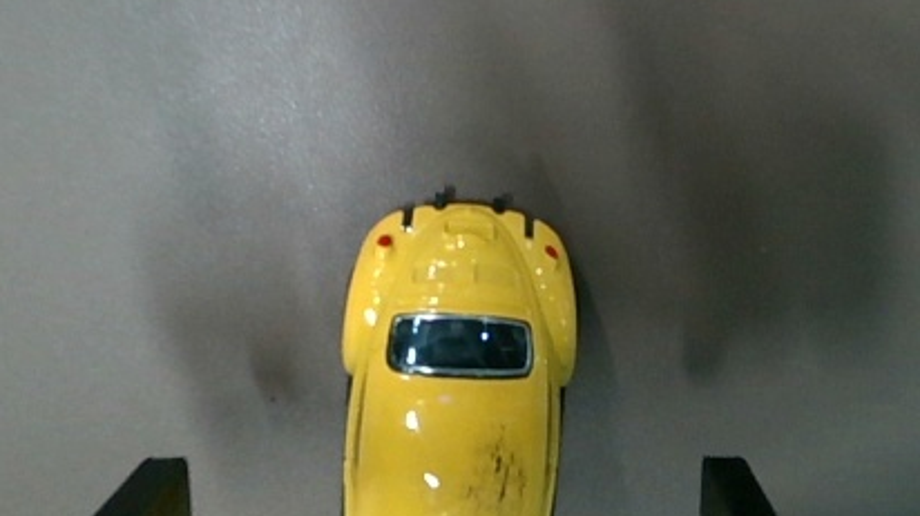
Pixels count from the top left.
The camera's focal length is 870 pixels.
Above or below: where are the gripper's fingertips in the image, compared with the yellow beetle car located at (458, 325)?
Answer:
Below.
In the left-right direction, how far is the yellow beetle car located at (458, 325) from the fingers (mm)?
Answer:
Right 3 mm.
